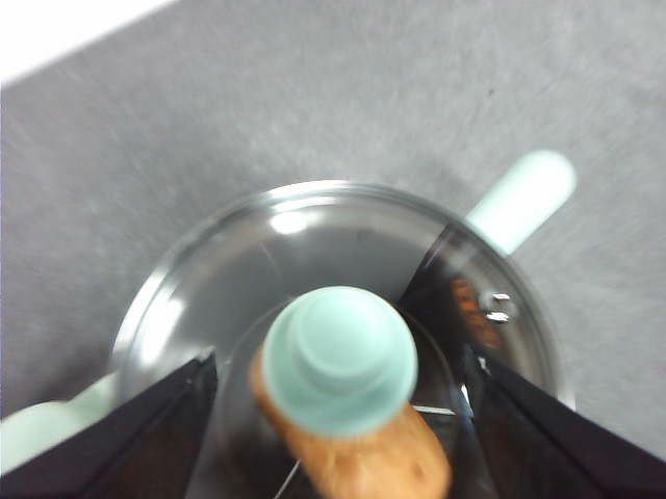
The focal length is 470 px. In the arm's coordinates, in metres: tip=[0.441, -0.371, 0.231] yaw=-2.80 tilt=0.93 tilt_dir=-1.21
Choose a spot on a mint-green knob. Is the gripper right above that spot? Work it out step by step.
Mint-green knob: pixel (340, 360)
Spot straight below the gripper: (345, 371)
Offset right in the image ≈ -0.001 m
Offset up in the image ≈ 0.003 m
Image right, in the arm's axes = (cos(yaw), sin(yaw)) = (cos(-2.80), sin(-2.80)) = (-0.942, -0.335)
Image up, in the arm's axes = (-sin(yaw), cos(yaw)) = (0.335, -0.942)
Move = offset right × image right + offset up × image up = -0.001 × (-0.942, -0.335) + 0.003 × (0.335, -0.942) = (0.002, -0.002) m
Target = tip + move = (0.441, -0.371) + (0.002, -0.002) = (0.443, -0.373) m
Distance to move = √(0.002² + (-0.002)²) = 0.003 m
Lined up (within 0.02 m)? 0.003 < 0.02, so yes
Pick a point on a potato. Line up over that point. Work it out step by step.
Potato: pixel (360, 458)
Spot straight below the gripper: (345, 371)
Offset right in the image ≈ 0.004 m
Offset up in the image ≈ -0.013 m
Image right, in the arm's axes = (cos(yaw), sin(yaw)) = (cos(-2.80), sin(-2.80)) = (-0.942, -0.335)
Image up, in the arm's axes = (-sin(yaw), cos(yaw)) = (0.335, -0.942)
Move = offset right × image right + offset up × image up = 0.004 × (-0.942, -0.335) + (-0.013) × (0.335, -0.942) = (-0.008, 0.011) m
Target = tip + move = (0.441, -0.371) + (-0.008, 0.011) = (0.433, -0.360) m
Distance to move = √((-0.008)² + 0.011²) = 0.014 m
Already lined up (within 0.02 m)? 0.014 < 0.02, so yes
